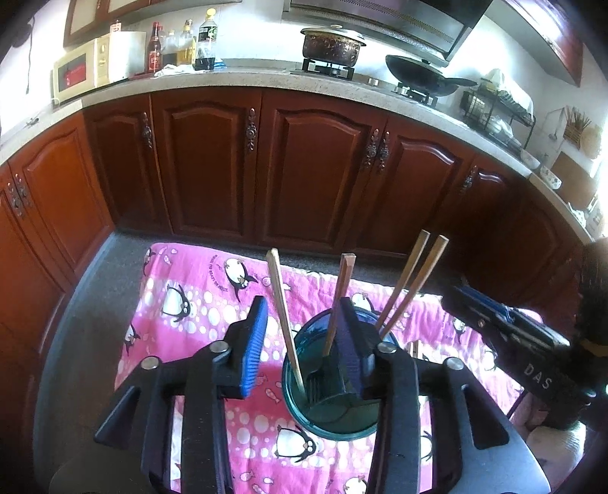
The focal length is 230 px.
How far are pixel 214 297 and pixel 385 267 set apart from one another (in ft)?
3.248

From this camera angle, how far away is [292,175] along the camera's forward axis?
2.622ft

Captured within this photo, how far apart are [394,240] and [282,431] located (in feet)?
3.054

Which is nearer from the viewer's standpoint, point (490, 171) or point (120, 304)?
point (490, 171)

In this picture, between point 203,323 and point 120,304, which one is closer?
point 203,323

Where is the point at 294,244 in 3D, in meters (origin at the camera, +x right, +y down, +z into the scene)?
(-0.028, -0.018, 1.039)

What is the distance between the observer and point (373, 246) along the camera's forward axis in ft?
3.402

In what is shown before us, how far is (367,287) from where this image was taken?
343 millimetres

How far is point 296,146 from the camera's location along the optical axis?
0.717 meters

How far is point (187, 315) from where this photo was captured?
29.1 cm

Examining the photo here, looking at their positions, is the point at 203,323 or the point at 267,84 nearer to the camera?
the point at 203,323

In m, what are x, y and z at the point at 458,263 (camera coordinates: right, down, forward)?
(0.875, 0.081, 1.091)

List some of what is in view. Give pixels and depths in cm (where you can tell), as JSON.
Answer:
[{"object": "teal glass cup", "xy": [334, 414]}, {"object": "pink penguin cloth", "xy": [190, 304], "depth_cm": 29.9}, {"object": "microwave", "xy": [82, 72]}, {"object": "pot", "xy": [333, 44]}, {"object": "chopstick", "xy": [344, 277], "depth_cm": 18.3}, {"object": "wok", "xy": [422, 74], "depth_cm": 61.5}]

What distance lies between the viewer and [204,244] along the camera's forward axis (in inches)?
41.35

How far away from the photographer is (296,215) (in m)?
0.927

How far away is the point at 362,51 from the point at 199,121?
2.897 ft

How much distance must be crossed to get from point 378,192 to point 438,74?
551 mm

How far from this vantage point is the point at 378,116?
624mm
